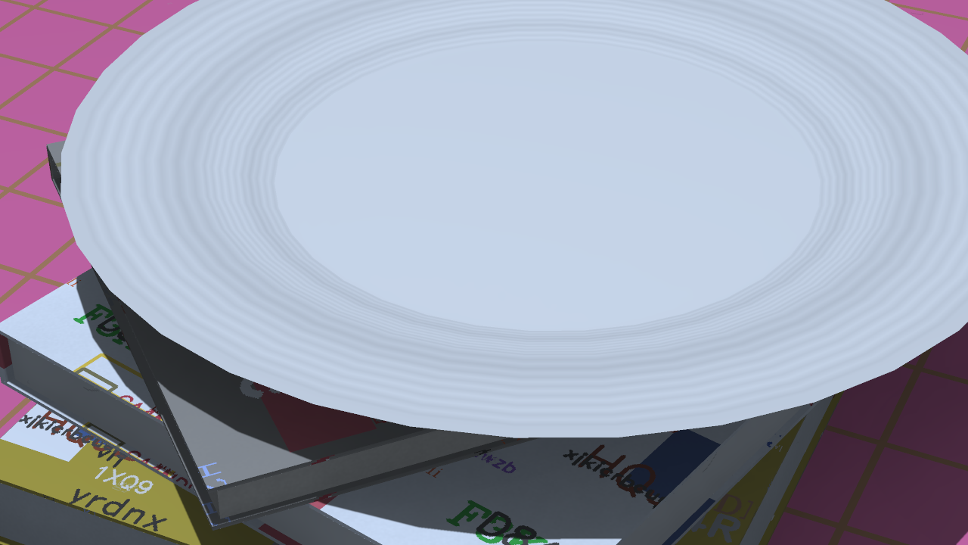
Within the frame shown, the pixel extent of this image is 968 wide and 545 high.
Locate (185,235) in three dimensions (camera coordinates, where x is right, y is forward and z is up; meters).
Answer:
(-0.063, 0.395, 0.008)

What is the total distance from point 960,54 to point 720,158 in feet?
0.225

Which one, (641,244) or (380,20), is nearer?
(641,244)

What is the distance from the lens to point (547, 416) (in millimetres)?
341

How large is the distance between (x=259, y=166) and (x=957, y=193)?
0.511ft

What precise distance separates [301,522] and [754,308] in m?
0.100

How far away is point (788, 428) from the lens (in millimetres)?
400

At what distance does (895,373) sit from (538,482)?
12.5 centimetres

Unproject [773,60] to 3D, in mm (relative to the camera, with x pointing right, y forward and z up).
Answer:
(72, 465, 52)

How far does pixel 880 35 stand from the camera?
46.4 centimetres

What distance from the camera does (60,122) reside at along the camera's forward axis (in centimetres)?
54.9

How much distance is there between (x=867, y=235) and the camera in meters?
0.398

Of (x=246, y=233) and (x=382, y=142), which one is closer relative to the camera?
(x=246, y=233)

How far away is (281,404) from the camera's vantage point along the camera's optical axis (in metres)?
0.367

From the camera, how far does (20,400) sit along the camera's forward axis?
44.2 cm

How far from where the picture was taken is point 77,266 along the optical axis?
48.8 cm

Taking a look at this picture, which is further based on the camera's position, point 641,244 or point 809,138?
point 809,138
